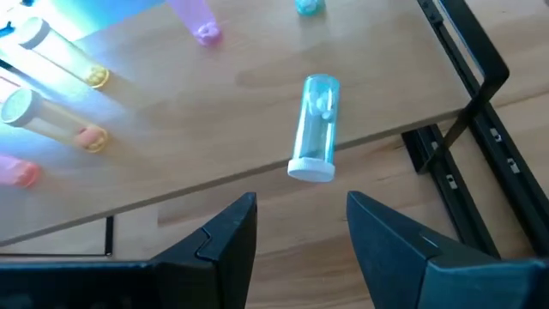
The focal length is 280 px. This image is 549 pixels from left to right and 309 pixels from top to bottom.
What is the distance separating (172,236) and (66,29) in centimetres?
27.1

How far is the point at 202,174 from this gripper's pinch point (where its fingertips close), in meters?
0.107

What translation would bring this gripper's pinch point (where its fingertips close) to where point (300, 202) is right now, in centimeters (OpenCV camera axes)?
(1.3, 3.7, 21.3)

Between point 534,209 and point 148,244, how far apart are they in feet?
1.379

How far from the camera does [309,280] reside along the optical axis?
11.47 inches

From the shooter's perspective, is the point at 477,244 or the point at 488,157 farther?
the point at 488,157

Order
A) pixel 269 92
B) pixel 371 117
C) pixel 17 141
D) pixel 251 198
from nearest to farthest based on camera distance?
pixel 251 198 < pixel 371 117 < pixel 269 92 < pixel 17 141

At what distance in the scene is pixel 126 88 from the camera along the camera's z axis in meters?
0.249

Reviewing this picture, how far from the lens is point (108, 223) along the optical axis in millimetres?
385

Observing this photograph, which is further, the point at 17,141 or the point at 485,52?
the point at 17,141

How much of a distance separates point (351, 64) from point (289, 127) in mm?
61

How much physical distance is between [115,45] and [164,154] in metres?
0.150

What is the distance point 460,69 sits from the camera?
169mm

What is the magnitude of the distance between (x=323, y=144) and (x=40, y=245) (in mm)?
475

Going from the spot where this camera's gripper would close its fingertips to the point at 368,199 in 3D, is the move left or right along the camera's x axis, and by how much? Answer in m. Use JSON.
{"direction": "right", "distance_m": 0.020}

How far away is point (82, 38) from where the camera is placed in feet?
0.967

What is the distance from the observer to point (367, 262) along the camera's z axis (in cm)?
8.8

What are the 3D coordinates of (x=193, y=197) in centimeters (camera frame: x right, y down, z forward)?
(-11.4, 5.6, 36.5)

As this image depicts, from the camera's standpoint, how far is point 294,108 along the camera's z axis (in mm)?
191

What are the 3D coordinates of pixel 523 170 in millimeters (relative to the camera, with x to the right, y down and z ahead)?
(226, 14, 255)

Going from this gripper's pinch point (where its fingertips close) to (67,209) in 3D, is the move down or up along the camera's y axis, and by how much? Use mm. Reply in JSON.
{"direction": "down", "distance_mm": 24}

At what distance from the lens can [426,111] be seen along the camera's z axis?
0.166 metres

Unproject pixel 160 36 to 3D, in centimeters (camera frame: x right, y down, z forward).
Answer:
(-11.4, -11.4, 26.4)

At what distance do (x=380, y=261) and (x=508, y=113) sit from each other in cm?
30.7

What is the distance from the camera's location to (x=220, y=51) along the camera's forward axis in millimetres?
232

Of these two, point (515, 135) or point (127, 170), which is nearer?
point (127, 170)

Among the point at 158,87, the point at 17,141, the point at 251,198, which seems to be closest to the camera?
the point at 251,198
